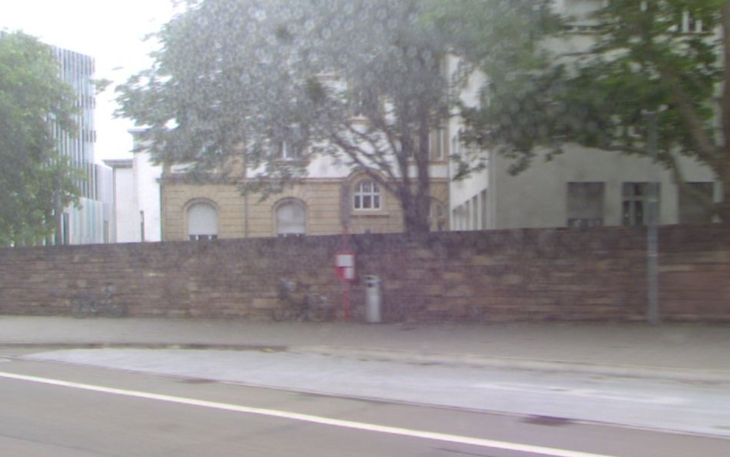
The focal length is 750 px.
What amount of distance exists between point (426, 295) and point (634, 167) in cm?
1146

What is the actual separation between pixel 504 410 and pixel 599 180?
18.9m

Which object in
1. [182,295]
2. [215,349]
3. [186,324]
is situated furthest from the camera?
[182,295]

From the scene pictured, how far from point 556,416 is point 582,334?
6934 millimetres

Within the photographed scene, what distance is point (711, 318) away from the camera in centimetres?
1626

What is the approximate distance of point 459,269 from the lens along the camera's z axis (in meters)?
18.7

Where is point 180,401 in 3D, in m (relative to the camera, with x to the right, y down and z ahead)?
(-2.41, 2.18, 9.84)

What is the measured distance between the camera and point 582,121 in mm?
18224

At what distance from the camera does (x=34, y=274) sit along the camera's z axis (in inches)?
1011

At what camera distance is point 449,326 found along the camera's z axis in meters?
17.4

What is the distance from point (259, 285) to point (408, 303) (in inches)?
181

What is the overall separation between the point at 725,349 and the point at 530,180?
569 inches

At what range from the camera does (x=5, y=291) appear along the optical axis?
26404mm

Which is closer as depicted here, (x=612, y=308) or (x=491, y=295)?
(x=612, y=308)

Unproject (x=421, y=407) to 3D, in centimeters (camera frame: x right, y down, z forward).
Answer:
(73, 219, 945)

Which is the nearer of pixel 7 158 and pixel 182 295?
pixel 182 295

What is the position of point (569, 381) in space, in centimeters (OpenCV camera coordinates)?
(304, 218, 1089)

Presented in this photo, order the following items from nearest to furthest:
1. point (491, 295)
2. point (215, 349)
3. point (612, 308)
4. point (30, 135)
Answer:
point (215, 349), point (612, 308), point (491, 295), point (30, 135)

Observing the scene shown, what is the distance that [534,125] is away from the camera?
17609 millimetres

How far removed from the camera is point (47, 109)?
32.9 meters

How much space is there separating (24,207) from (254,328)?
79.0 feet

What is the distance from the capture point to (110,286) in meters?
24.0

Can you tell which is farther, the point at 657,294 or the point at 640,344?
the point at 657,294
